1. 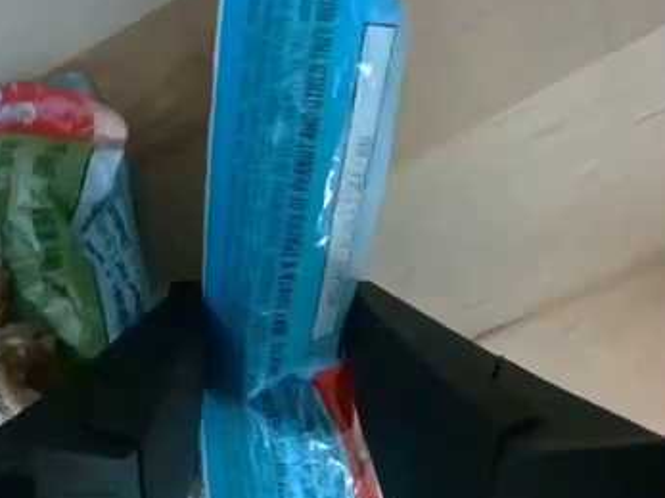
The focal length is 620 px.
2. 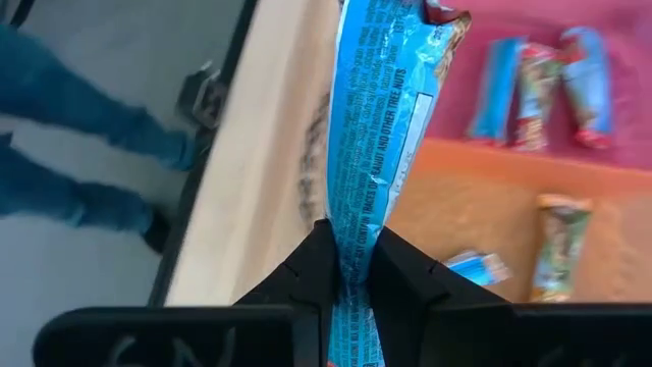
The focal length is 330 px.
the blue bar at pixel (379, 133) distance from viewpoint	8 cm.
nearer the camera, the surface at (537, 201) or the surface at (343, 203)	The surface at (343, 203).
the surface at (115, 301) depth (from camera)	125 cm.
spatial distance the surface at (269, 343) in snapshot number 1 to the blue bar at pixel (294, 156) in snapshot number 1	3 cm.
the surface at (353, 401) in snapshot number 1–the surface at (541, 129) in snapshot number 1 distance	6 cm.
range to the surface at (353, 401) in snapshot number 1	10 cm.
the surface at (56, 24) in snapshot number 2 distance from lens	159 cm.
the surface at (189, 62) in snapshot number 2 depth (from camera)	143 cm.
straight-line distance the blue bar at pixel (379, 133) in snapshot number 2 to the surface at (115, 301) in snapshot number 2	149 cm.
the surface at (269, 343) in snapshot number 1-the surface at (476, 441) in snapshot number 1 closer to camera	The surface at (476, 441) in snapshot number 1.
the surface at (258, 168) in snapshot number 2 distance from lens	37 cm.
